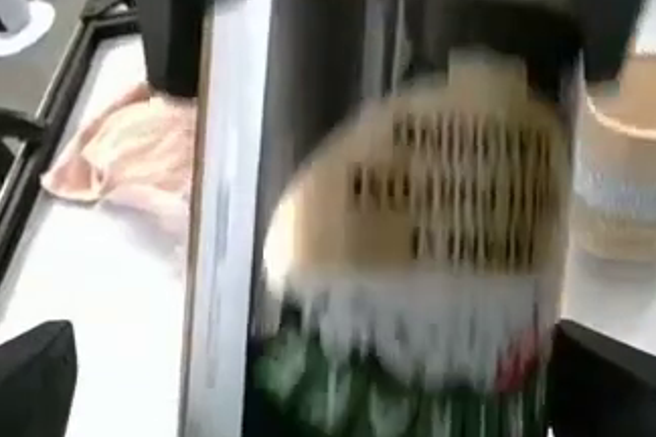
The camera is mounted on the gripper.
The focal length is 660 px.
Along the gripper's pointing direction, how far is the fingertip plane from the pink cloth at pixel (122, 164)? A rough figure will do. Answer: 35 centimeters.
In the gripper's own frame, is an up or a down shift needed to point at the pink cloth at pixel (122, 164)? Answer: Down.
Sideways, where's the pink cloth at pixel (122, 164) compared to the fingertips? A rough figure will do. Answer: 10 centimeters to the left.
